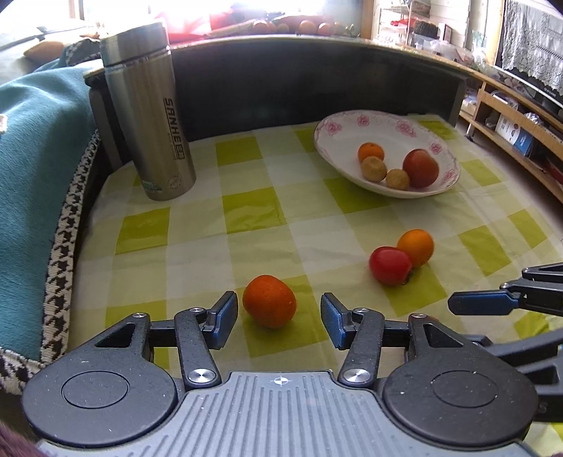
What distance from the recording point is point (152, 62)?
165 millimetres

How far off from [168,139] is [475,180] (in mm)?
384

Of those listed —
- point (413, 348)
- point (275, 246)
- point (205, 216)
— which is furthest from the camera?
point (205, 216)

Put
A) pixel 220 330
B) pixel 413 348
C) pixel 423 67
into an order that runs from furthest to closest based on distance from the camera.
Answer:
pixel 423 67 > pixel 220 330 > pixel 413 348

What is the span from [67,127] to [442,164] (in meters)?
0.446

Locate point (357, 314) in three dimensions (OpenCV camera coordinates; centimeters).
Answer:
(3.3, 3.3, 10.6)

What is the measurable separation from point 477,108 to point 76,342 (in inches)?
63.80

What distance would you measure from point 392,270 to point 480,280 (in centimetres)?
10.7

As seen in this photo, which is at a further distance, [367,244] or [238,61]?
[238,61]

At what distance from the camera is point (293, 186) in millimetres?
275

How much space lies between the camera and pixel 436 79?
0.345 m

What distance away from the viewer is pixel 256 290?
0.159 meters

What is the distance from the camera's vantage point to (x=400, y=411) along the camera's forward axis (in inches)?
1.64

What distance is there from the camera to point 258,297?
15.7 centimetres

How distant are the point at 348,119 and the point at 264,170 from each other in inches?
5.66

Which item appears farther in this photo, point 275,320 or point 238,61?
point 238,61

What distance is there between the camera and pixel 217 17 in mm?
407

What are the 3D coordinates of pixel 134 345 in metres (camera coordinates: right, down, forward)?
(-0.046, 0.034, 0.069)

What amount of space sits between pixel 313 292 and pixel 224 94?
0.888 ft

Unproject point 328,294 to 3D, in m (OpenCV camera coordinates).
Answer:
(0.027, 0.032, 0.143)

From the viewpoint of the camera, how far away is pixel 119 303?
0.180 meters

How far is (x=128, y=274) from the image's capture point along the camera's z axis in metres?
0.200
